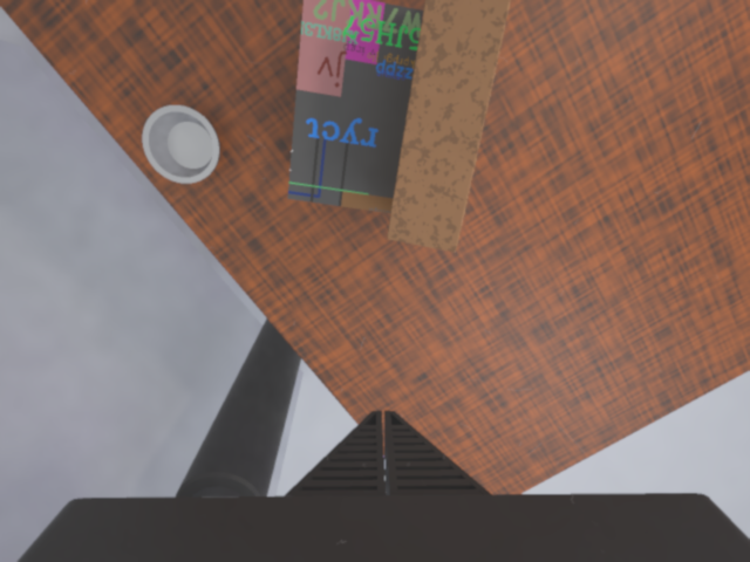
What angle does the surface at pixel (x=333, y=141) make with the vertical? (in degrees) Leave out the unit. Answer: 90
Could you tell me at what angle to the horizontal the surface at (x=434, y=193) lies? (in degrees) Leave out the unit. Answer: 17
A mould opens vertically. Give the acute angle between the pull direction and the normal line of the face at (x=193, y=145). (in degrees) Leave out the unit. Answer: 0
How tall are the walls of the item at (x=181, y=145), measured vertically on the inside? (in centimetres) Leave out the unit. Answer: 1.8
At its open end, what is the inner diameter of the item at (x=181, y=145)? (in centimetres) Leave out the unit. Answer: 4.6
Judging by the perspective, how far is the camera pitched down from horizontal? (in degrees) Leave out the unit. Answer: 71
